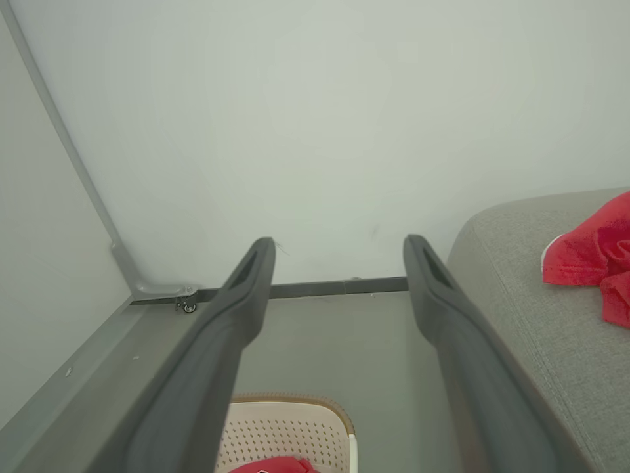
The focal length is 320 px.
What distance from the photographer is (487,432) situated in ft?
0.175

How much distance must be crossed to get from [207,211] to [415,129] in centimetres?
55.4

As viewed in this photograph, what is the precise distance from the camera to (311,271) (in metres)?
0.911

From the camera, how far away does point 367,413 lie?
1.971 ft

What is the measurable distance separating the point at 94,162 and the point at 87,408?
2.032 feet

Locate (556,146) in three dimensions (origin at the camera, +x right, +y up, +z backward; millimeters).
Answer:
(493, 185, -654)

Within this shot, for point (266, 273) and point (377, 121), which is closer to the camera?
point (266, 273)

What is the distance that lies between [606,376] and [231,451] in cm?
55.9

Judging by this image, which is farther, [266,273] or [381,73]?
[381,73]

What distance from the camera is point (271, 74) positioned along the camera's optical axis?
701mm

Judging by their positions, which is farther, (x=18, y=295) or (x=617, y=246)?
(x=18, y=295)

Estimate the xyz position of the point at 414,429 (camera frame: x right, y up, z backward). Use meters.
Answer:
(0.181, -0.350, -0.556)

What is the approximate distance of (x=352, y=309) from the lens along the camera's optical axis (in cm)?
87.5

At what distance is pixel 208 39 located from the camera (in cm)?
69.2

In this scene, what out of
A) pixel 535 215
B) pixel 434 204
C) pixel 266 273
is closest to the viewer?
pixel 266 273

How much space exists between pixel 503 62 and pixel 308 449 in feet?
2.562

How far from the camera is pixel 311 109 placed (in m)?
0.717

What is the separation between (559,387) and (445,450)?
1.184 ft

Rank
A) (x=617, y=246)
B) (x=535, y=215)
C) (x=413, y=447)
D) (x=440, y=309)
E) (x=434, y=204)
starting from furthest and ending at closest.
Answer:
(x=434, y=204) > (x=413, y=447) > (x=535, y=215) > (x=617, y=246) > (x=440, y=309)

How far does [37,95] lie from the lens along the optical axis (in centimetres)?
81.3

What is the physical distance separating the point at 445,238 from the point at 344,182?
0.937ft

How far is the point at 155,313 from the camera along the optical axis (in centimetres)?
102.1

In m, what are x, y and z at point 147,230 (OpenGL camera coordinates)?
(-0.480, 0.015, -0.944)
